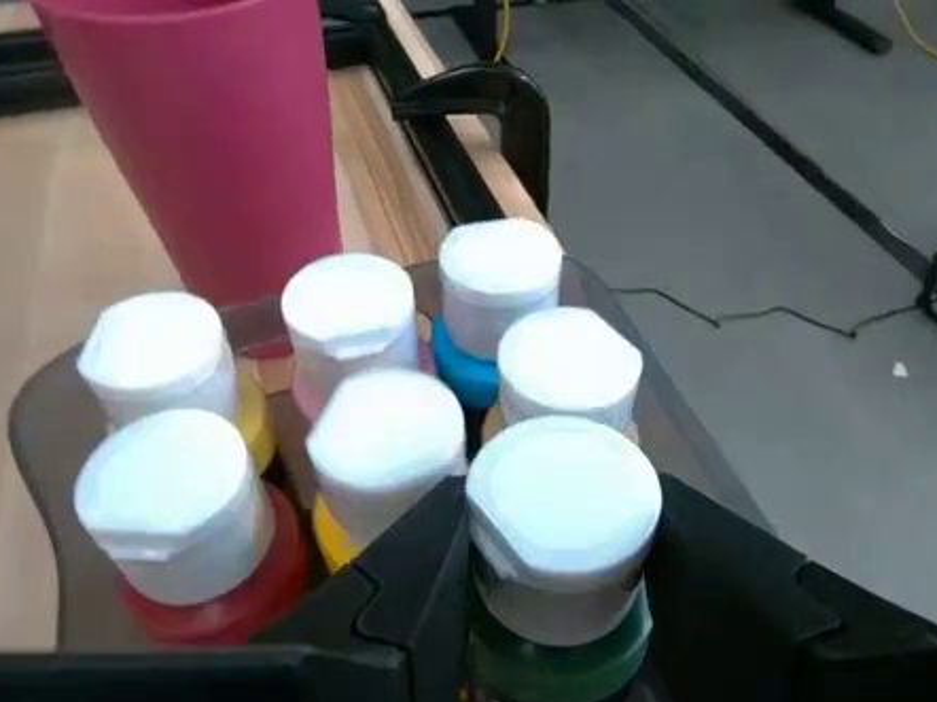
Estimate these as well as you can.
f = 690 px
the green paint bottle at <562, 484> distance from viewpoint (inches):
3.7
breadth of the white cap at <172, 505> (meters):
0.025
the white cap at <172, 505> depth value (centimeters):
10.7
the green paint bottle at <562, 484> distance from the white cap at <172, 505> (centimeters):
6.2
